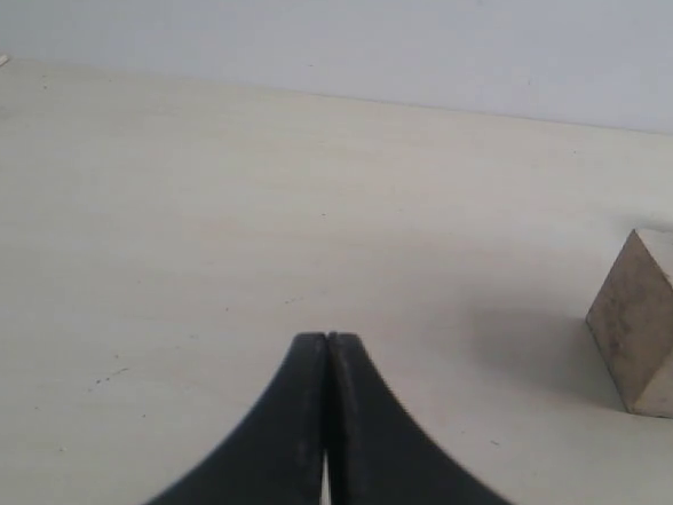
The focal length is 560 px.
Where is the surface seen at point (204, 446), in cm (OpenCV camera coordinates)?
(-6.7, 9.8, 29.1)

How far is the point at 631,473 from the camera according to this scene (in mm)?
300

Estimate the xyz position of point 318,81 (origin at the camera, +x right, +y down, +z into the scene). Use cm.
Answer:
(-2.1, -20.0, 65.2)

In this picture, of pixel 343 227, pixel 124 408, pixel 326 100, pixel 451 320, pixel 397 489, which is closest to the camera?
pixel 397 489

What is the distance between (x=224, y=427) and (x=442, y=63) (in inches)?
19.02

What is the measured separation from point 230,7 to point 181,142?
182 mm

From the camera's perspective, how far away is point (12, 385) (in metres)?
0.309

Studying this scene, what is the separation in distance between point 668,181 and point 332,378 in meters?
0.590

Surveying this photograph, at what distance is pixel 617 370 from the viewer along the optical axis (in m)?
0.345

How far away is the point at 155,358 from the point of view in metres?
0.331

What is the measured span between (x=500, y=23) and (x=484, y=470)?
480 mm

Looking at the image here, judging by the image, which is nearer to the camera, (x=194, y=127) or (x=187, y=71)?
(x=194, y=127)

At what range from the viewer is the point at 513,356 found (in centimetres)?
35.7

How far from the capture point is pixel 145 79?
64.7 cm

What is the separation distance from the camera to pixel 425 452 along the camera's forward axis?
3.05 inches

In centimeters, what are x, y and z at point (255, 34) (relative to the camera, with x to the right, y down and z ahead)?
(-9.1, -24.5, 62.4)

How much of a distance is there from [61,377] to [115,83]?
41.9 cm

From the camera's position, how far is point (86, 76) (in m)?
0.638

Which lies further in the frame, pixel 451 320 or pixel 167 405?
pixel 451 320

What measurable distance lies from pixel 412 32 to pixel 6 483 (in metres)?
0.544

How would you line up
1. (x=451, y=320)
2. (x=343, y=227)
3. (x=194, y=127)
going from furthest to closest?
1. (x=194, y=127)
2. (x=343, y=227)
3. (x=451, y=320)

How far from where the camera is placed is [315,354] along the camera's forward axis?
4.10 inches

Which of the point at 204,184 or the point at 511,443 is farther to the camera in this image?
the point at 204,184
